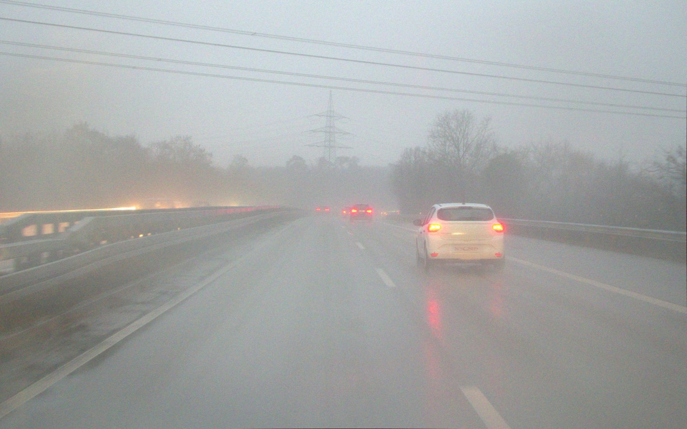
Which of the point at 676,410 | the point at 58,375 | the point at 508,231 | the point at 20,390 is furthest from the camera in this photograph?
the point at 508,231

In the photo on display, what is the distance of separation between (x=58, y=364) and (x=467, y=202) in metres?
14.8

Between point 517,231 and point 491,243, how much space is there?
593 mm

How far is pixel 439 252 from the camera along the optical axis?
995 inches

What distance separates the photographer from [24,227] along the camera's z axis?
18.7m

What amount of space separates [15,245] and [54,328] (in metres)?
5.44

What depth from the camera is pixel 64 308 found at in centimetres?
1538

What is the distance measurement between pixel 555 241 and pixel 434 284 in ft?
8.64

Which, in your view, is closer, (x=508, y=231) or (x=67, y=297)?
(x=67, y=297)

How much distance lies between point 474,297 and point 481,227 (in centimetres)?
142

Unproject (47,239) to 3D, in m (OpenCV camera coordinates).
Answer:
(-4.82, 0.48, 20.10)

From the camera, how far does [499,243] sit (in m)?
25.1

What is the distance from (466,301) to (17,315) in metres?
12.8

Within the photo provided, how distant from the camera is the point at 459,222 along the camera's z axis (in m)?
25.2

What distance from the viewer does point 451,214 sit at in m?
25.3

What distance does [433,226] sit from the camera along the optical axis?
25.4m

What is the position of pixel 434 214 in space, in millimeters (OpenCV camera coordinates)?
(1927, 86, 25347)

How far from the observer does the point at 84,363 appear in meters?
11.4

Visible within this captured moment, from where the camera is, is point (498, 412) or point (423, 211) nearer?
point (498, 412)

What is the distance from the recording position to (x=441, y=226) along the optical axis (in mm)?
25429

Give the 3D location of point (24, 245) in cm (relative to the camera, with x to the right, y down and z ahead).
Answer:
(-485, 54, 1878)

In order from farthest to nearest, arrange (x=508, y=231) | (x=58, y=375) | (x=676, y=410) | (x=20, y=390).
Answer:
(x=508, y=231) > (x=58, y=375) > (x=20, y=390) > (x=676, y=410)

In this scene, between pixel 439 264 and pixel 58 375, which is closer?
pixel 58 375
